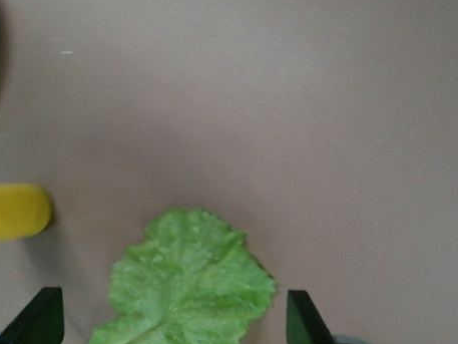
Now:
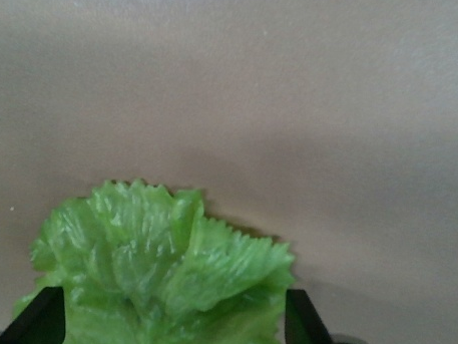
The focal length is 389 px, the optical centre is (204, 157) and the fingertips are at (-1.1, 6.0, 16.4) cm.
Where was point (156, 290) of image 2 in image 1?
[198, 273]
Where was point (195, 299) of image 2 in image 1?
[216, 283]
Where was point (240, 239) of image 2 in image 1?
[251, 263]
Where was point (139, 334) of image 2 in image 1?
[178, 293]
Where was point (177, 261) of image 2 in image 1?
[216, 263]
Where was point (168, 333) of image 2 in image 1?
[193, 300]
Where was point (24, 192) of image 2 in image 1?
[156, 195]
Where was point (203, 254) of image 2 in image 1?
[231, 261]
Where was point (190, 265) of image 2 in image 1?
[222, 263]
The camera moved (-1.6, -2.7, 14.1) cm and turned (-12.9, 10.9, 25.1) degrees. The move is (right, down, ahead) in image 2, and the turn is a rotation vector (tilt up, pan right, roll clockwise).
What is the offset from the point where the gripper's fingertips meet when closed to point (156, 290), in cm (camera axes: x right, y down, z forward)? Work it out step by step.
In image 1: (198, 273)
Lens distortion: small
Corrected for the turn = (198, 273) rotated by (12.9, -10.9, -25.1) degrees = (157, 193)
Parallax in y = 193 − 290 = -97 px
Pixels from centre = 193 − 157 = 36 px
Depth = (focal length × move down − pixels from centre × move ahead) ÷ parallax = (389 × (-2.7) − 36 × 14.1) ÷ (-97) = (-1050.3 − 507.6) ÷ (-97) = -1557.9 ÷ (-97) = 16.1 cm
Right of the camera = (x − centre x) × depth ÷ focal length = (156 − 204) × 16.1 ÷ 389 = -2.0 cm
Down from the camera = (y − centre y) × depth ÷ focal length = (290 − 157) × 16.1 ÷ 389 = 5.5 cm
From the fingertips = (right, down, depth) − fingertips = (-2.0, 5.5, 16.1) − (-1.1, 6.0, 16.4) = (-0.9, -0.5, -0.3) cm
Is that point where the fingertips would close? yes
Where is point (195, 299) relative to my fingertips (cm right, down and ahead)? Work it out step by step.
In image 1: (216, 283)
Lens distortion: small
Corrected for the turn = (216, 283) rotated by (12.9, -10.9, -25.1) degrees = (177, 193)
Parallax in y = 193 − 299 = -106 px
Pixels from centre = 193 − 157 = 36 px
Depth = (focal length × move down − pixels from centre × move ahead) ÷ parallax = (389 × (-2.7) − 36 × 14.1) ÷ (-106) = (-1050.3 − 507.6) ÷ (-106) = -1557.9 ÷ (-106) = 14.7 cm
Right of the camera = (x − centre x) × depth ÷ focal length = (195 − 204) × 14.7 ÷ 389 = -0.3 cm
Down from the camera = (y − centre y) × depth ÷ focal length = (299 − 157) × 14.7 ÷ 389 = 5.4 cm
From the fingertips = (right, down, depth) − fingertips = (-0.3, 5.4, 14.7) − (-1.1, 6.0, 16.4) = (0.8, -0.6, -1.7) cm
Is that point where the fingertips would close? yes
